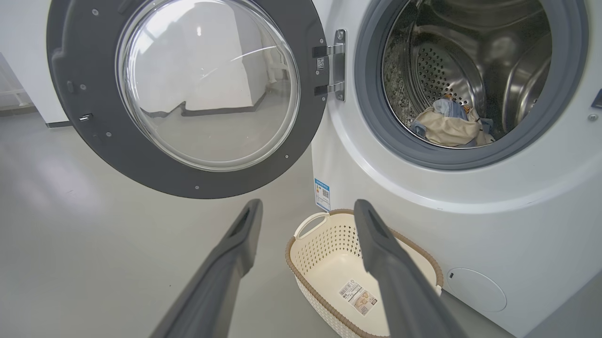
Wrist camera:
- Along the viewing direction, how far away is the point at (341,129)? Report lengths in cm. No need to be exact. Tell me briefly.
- Estimated at 53 centimeters.
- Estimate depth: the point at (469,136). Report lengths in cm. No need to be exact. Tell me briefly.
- Maybe 44 centimeters.
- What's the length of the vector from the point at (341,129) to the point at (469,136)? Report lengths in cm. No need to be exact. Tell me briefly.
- The distance is about 25 centimeters.
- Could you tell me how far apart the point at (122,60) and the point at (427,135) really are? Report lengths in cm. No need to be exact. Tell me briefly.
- Close to 55 centimeters.
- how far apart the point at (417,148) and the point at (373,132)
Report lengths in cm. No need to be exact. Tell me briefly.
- Just about 9 centimeters.
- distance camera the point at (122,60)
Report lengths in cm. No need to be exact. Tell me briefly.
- Roughly 31 centimeters.
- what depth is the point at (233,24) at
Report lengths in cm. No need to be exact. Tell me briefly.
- Depth: 33 centimeters.
